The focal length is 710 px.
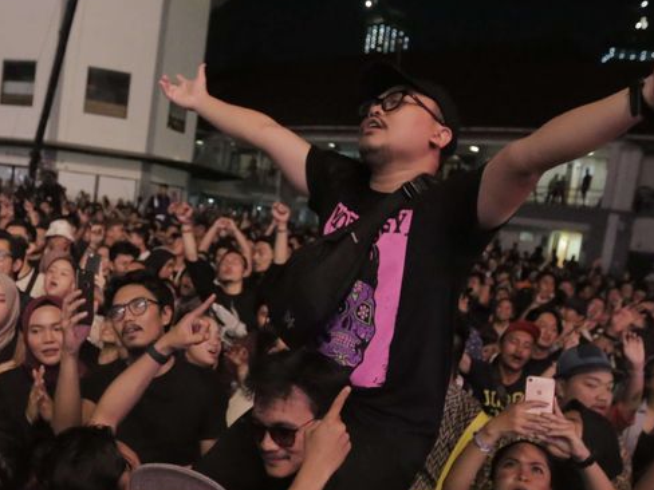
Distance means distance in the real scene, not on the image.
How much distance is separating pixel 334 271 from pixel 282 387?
41cm

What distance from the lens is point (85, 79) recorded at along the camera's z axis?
2622 cm

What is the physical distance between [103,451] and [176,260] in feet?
19.4

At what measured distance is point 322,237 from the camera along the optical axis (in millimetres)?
2447

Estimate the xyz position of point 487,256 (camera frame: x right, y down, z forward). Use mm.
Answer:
(3732, 338, 17764)

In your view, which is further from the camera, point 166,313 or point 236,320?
point 236,320

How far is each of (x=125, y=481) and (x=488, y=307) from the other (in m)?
8.01

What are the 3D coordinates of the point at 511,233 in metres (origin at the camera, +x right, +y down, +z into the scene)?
(7.33, -0.34, 30.45)

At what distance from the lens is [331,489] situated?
219 centimetres

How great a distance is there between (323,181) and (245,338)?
287cm

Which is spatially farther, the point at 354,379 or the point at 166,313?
the point at 166,313

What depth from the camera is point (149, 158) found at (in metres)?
26.9

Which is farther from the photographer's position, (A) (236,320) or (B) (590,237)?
(B) (590,237)

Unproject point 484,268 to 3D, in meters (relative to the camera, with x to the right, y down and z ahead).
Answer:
(3.00, 0.51, 14.49)

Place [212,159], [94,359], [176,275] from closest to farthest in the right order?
[94,359], [176,275], [212,159]

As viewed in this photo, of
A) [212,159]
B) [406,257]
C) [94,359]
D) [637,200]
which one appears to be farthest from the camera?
[212,159]

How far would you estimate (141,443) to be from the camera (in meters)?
3.61

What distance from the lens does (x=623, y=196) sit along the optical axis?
85.1 feet

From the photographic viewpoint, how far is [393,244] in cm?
234

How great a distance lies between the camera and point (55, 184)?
777 inches

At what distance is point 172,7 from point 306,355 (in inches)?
1051

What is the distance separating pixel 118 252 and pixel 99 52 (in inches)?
782

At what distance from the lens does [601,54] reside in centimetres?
3607
